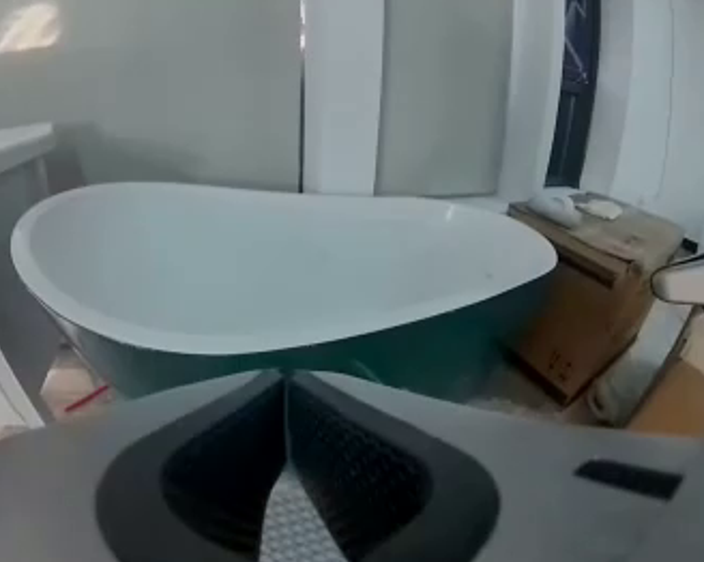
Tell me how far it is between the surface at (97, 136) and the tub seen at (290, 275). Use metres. Estimated: 0.810 m.
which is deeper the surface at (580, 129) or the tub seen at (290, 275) Looks like the surface at (580, 129).
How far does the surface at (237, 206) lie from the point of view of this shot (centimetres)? 89.7 cm or so.
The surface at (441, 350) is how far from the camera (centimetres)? I'd estimate 59.6 cm.
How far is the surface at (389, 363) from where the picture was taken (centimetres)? That's 51.6 cm.
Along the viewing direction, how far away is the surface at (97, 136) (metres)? Roughly 0.793 m from the viewpoint.
